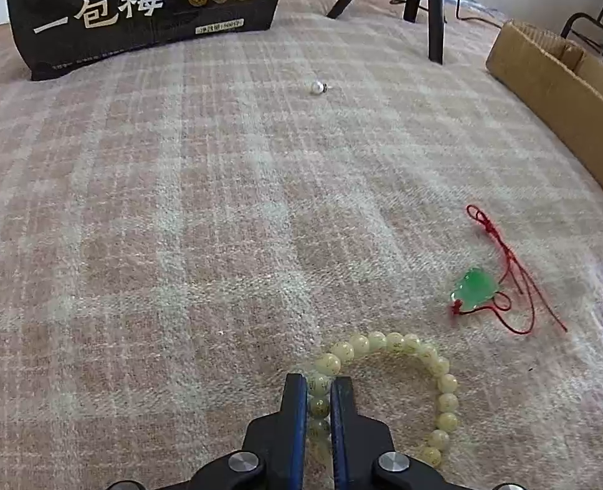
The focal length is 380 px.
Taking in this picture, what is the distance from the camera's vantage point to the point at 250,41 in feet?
0.992

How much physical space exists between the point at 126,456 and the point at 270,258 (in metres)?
0.097

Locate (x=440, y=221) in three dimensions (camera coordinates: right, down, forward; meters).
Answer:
(0.070, -0.013, 0.187)

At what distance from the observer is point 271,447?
76 millimetres

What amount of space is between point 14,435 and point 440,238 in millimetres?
206

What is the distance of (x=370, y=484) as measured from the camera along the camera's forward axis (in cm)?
6.5

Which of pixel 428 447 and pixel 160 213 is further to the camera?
pixel 160 213

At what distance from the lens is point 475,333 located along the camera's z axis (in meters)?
0.149

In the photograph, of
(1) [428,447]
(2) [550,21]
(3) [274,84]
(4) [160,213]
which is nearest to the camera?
(1) [428,447]

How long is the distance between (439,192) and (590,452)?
15.5 cm

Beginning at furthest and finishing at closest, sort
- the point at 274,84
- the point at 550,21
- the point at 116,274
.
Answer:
the point at 550,21 > the point at 274,84 > the point at 116,274

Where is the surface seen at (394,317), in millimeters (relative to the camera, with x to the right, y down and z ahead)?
(38, 29, 150)

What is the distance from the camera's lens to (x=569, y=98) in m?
0.252

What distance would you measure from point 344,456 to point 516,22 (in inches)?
16.86

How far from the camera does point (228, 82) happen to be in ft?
0.816

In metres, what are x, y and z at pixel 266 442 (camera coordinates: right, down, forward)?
(-0.008, 0.045, 0.080)

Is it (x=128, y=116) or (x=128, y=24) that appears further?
(x=128, y=24)

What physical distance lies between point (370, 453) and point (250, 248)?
105 millimetres

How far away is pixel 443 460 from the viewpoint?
0.377 ft

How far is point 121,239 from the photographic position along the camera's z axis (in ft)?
0.515

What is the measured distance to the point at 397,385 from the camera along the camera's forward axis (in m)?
0.133

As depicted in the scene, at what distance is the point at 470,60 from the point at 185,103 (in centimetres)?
30.9

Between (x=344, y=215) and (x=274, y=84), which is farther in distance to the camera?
(x=274, y=84)
